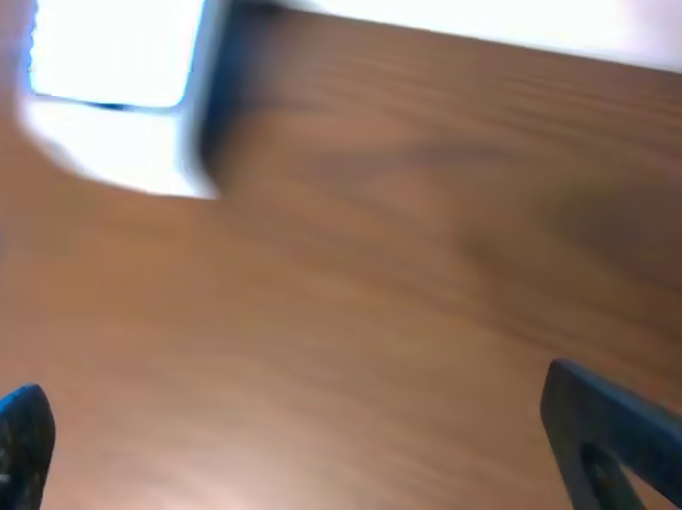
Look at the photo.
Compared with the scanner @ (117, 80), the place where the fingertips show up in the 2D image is lower.
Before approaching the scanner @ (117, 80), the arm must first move 4 inches left and 2 inches up.
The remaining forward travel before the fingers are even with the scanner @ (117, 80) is 8 inches.
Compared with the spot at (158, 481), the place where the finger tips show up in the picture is higher.
